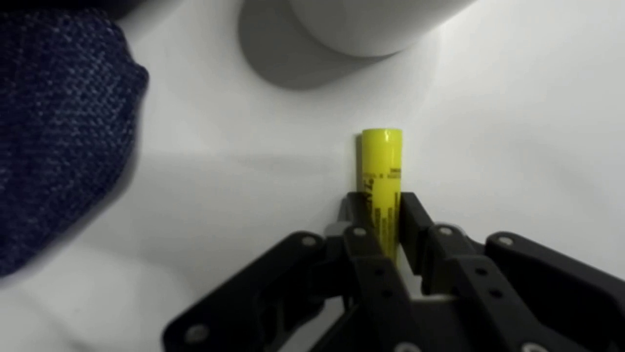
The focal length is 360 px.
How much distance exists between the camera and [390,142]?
0.15 m

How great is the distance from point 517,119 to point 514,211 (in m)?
0.05

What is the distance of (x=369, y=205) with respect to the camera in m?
0.16

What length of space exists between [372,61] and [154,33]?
103 millimetres

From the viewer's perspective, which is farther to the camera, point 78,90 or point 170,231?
point 170,231

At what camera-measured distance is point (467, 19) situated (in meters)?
0.17

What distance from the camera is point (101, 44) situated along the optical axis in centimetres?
14.2

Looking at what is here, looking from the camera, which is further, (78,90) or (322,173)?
(322,173)

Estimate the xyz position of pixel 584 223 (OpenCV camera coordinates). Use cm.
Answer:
(13.6, 2.4, 18.1)

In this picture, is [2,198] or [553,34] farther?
[553,34]

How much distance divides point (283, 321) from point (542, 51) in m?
0.18

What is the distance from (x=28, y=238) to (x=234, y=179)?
0.281 feet

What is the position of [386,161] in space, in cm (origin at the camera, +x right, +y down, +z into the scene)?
(3.1, -0.7, 15.5)

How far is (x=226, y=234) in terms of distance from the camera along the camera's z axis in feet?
0.56

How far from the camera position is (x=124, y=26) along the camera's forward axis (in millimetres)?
165

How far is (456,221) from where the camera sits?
0.579 feet

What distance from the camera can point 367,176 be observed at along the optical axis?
0.523ft

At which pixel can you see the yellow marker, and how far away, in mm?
(381, 151), 155 mm
